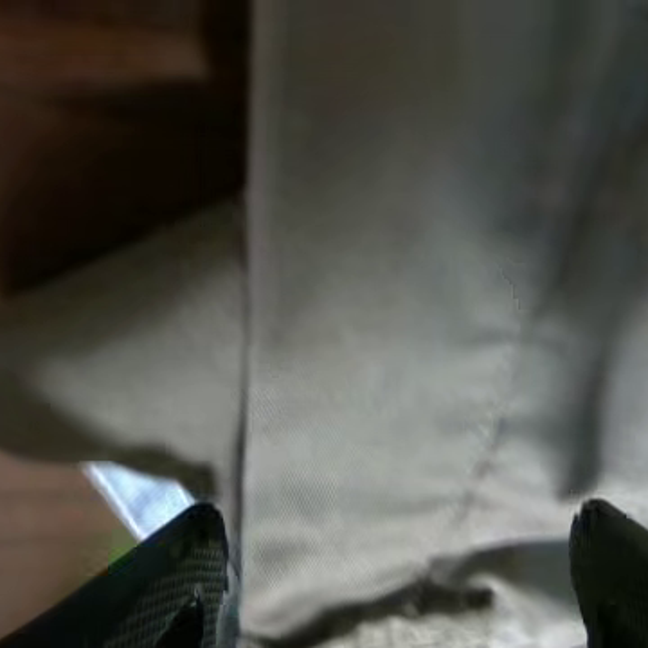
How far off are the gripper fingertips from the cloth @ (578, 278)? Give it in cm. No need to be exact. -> The cloth is located 5 cm from the end effector's fingertips.
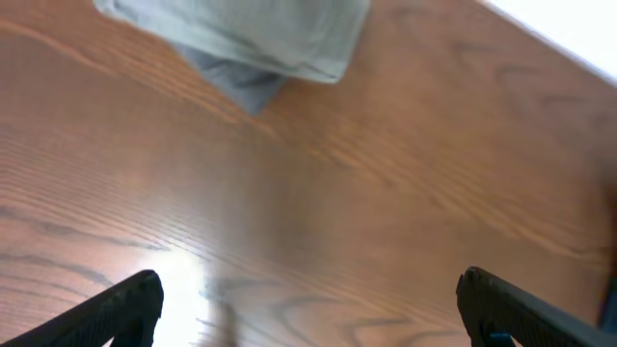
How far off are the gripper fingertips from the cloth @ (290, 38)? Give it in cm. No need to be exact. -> The cloth @ (290, 38) is located 34 cm from the end effector's fingertips.
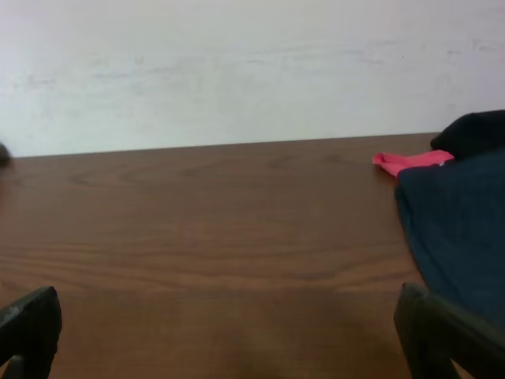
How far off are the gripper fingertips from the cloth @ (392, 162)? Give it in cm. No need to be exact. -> The cloth @ (392, 162) is located 45 cm from the end effector's fingertips.
